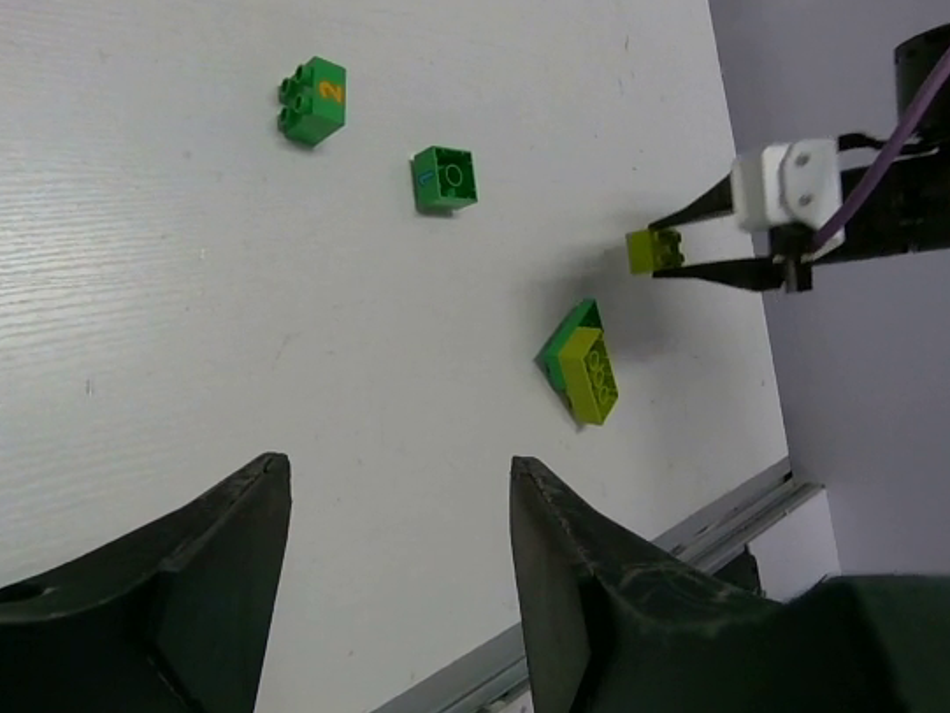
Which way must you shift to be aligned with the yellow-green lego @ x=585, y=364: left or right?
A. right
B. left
A

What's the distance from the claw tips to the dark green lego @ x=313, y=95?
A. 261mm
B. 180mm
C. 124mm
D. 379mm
A

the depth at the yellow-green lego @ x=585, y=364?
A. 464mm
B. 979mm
A

